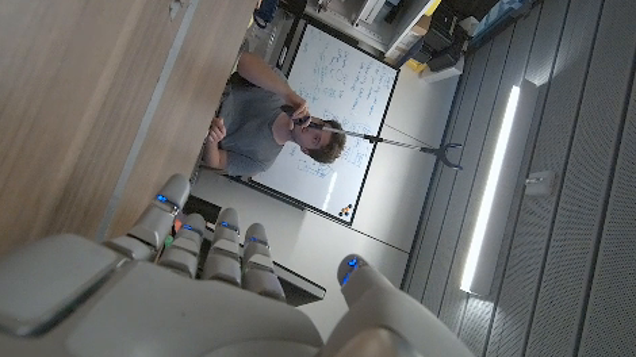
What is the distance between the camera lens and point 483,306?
1770 mm

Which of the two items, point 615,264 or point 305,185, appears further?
point 305,185

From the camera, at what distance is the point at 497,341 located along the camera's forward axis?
1605 mm

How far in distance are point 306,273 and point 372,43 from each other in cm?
174.3

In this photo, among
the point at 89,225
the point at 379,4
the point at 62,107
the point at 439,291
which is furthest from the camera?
the point at 379,4

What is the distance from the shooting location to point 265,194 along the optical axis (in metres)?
2.057

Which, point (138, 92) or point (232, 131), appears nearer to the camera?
point (138, 92)

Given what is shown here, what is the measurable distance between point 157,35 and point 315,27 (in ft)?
7.658

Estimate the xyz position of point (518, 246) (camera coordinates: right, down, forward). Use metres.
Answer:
(1.089, 0.358, 1.763)

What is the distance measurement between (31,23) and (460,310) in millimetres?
2181

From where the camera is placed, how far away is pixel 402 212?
8.430 feet

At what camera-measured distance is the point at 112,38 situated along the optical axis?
0.561 ft

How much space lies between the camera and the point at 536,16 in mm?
2450

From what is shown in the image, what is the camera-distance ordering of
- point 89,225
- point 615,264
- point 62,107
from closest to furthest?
point 62,107 < point 89,225 < point 615,264

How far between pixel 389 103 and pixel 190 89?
2.284 m

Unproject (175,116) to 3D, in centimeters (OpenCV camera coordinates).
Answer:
(-15.8, -6.2, 32.2)

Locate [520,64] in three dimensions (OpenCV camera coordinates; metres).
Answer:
(1.409, -0.730, 2.397)

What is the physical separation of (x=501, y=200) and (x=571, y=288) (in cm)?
57.9

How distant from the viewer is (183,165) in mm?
428

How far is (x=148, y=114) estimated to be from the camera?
25.0 centimetres

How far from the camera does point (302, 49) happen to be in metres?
2.311

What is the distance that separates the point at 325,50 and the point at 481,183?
4.626ft

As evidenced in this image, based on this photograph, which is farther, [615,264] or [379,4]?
[379,4]
